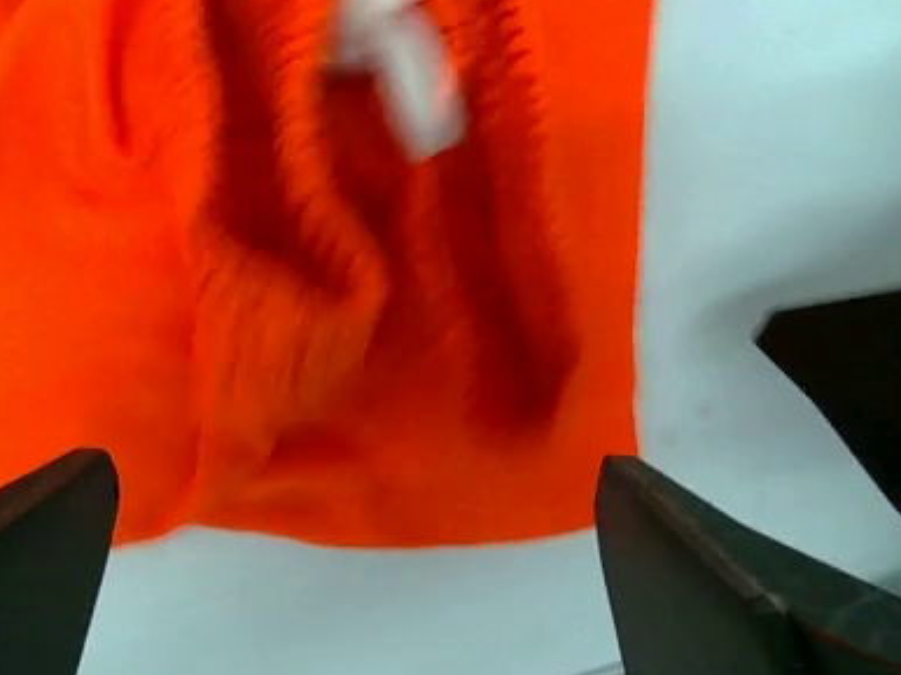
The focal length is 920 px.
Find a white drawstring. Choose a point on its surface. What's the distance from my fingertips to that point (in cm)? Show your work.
Where the fingertips would meet: at (350, 474), depth ~ 14.9 cm
White drawstring: at (390, 17), depth ~ 23.9 cm
Forward = object depth - fingertip depth = 23.9 - 14.9 = 9.0 cm
Right of the fingertips ~ 0.7 cm
Down from the fingertips ~ -10.9 cm
Distance = sqrt(forward**2 + right**2 + down**2) = sqrt(9.0**2 + 0.7**2 + (-10.9)**2) = 14.2 cm
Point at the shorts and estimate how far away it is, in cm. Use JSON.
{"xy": [5, 199], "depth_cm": 24.6}
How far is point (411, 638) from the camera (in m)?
0.36
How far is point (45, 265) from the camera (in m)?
0.25
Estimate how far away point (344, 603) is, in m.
0.35
